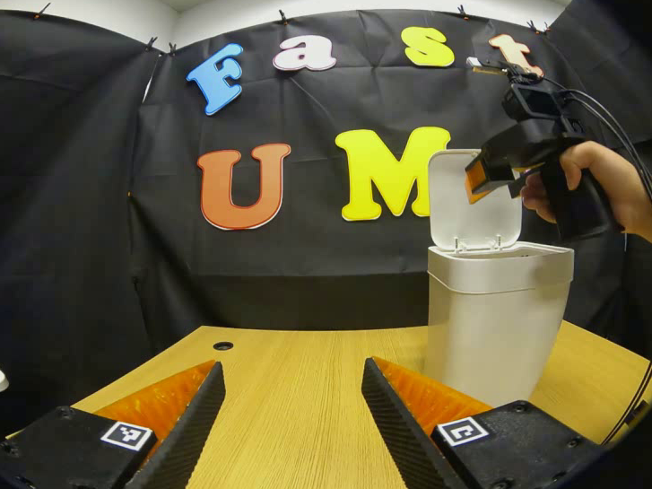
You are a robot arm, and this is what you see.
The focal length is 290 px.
Range to the point at (494, 286)? Estimated at 11.5 in.
Range to the point at (164, 286)? Estimated at 29.7 in.
Range to the wooden table near (281, 384)? Estimated at 16.4 in.
Range to the white desktop bin near (496, 322)? Estimated at 11.5 in.
Range to the point at (438, 267)? Estimated at 14.7 in.
Range to the point at (142, 242)? Estimated at 29.1 in.
Give the depth of the point at (164, 266) relative to the camera. Somewhere near 29.8 in.
How long would a straight line from the white desktop bin near (496, 322) to the wooden table near (281, 384) be? It comes to 13.4 in.
